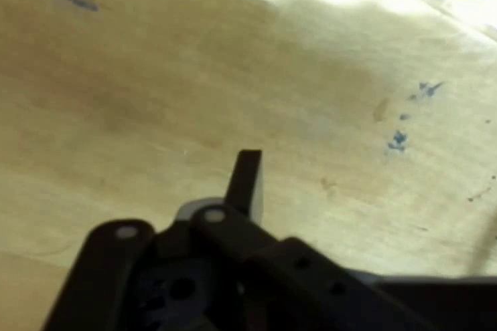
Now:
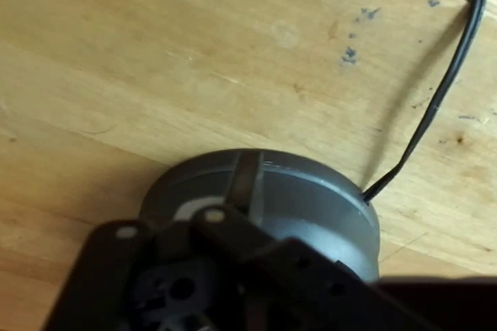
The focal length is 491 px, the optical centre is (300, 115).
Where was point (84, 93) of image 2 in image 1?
[31, 204]
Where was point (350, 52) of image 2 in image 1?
[399, 137]
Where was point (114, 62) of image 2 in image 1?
[78, 161]
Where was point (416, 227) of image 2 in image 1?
out of view
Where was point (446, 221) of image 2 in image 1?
hidden
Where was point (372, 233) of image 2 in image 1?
out of view
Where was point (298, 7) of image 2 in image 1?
[338, 82]
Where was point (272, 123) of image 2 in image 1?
[290, 227]
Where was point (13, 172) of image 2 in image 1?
out of view
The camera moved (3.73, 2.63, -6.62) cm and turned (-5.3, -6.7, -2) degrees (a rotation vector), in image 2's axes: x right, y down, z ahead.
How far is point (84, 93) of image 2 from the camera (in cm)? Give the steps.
Match in image 1: (31, 204)
Lens distortion: small
With the camera's turn undone = (31, 204) rotated by (5.3, 6.7, 2) degrees = (102, 146)
Disparity in y = 146 - 93 = 53 px
Pixels from centre = 146 - 115 = 31 px
Depth = (focal length × move down - pixels from centre × move ahead) / disparity = (491 × 2.63 - 31 × (-6.62)) / 53 = (1291.33 - (-205.22)) / 53 = 1496.55 / 53 = 28.2 cm
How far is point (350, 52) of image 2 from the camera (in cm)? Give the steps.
Match in image 1: (399, 137)
Lens distortion: small
With the camera's turn undone = (399, 137) rotated by (5.3, 6.7, 2) degrees = (460, 96)
Disparity in x = 460 - 350 = 110 px
Pixels from centre = 460 - 300 = 160 px
Depth = (focal length × move right - pixels from centre × move ahead) / disparity = (491 × 3.73 - 160 × (-6.62)) / 110 = (1831.43 - (-1059.2)) / 110 = 2890.63 / 110 = 26.3 cm
